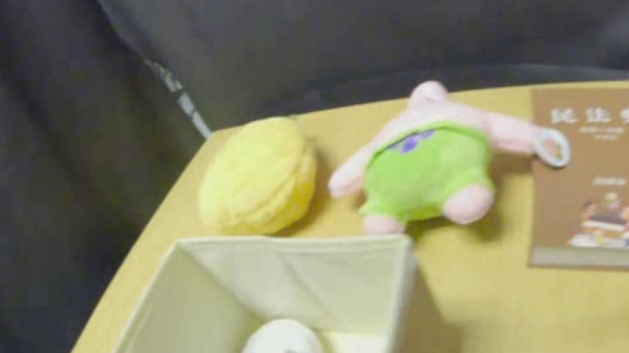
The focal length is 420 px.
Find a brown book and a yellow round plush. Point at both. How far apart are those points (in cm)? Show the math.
Brown book: pixel (618, 218), depth ≈ 31.8 cm
Yellow round plush: pixel (257, 190), depth ≈ 48.8 cm
Gap in the image plane ≈ 34.7 cm
Depth gap = 48.8 - 31.8 = 17.0 cm
Straight-line distance = √(gap in the image plane² + depth gap²) = √(34.7² + 17.0²) = 38.6 cm
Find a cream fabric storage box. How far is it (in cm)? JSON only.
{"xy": [233, 282], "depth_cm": 34.3}
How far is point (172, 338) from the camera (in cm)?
30.6
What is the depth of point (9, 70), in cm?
56.9
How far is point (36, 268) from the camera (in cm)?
61.6
